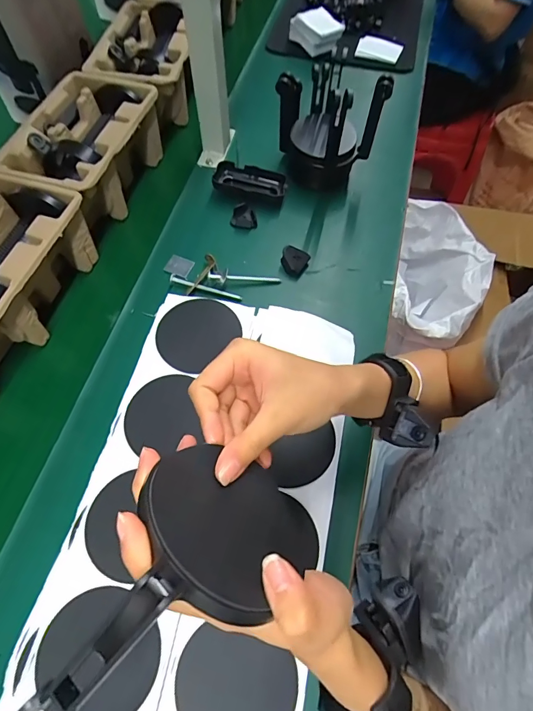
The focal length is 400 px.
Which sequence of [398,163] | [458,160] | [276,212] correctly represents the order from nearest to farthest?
1. [276,212]
2. [398,163]
3. [458,160]

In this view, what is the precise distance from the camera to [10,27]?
0.563 metres

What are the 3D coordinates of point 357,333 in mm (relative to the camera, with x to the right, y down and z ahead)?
(124, -31, 551)

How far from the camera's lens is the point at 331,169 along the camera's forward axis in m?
0.584

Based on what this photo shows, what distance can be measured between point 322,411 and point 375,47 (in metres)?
0.817

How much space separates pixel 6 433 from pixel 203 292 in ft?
1.005

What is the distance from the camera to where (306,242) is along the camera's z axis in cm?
58.7

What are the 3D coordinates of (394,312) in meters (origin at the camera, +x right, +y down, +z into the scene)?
(0.264, -0.088, 0.833)

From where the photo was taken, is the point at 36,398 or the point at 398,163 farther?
the point at 398,163

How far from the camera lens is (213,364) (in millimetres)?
264

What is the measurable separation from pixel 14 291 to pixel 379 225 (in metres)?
0.494

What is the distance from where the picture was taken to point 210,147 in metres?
0.648

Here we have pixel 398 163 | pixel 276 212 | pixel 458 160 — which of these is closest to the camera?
pixel 276 212

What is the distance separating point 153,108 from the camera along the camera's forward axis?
0.595 meters

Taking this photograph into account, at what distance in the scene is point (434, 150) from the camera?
115.5 centimetres

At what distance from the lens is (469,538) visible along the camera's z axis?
27.9 centimetres

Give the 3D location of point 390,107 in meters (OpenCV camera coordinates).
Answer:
(0.188, -0.374, 0.609)

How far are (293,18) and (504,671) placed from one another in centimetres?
97.6

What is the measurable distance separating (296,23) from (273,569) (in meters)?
0.924

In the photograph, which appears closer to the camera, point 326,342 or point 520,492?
point 520,492

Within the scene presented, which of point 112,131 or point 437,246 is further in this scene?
point 437,246

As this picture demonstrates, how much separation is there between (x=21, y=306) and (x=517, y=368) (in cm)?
48.6

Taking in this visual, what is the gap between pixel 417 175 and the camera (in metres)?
1.291
